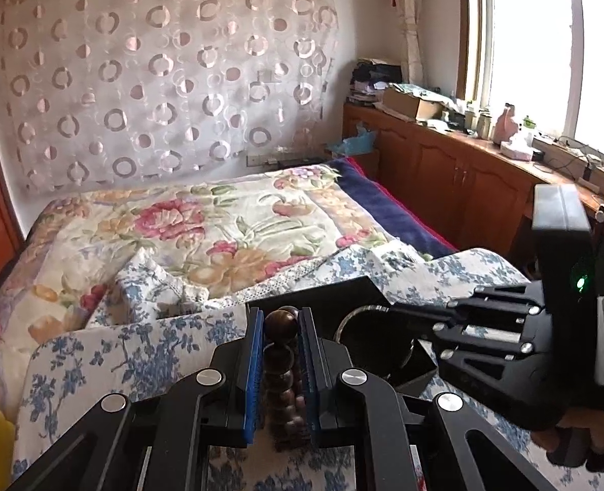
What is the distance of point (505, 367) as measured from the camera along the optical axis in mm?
136

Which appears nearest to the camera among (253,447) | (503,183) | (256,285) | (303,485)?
(303,485)

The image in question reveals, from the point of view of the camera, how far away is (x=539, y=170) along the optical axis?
109.0cm

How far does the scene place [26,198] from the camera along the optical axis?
4.863 feet

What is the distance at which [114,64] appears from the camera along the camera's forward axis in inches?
54.47

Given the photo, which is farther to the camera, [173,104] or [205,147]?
[205,147]

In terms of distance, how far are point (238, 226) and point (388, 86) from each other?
1.399 metres

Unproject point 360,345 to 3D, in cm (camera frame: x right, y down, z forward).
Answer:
(4.9, 8.2, 24.3)

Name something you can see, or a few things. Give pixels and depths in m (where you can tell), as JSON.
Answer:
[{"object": "bright window", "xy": [586, 47]}, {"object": "low wooden cabinet", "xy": [459, 159], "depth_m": 1.392}]

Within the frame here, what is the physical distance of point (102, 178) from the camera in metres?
1.707

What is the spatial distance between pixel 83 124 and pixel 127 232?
1.126 metres

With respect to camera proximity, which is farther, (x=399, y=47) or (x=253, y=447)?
(x=399, y=47)

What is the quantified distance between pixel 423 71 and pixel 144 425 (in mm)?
2364

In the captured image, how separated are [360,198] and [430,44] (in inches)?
55.83

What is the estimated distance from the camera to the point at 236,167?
2.101 m

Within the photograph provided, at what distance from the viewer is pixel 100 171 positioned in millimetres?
1680

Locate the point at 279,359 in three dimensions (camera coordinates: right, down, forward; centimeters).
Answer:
(-0.9, 4.6, 12.0)

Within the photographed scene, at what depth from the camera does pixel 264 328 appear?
0.118 metres
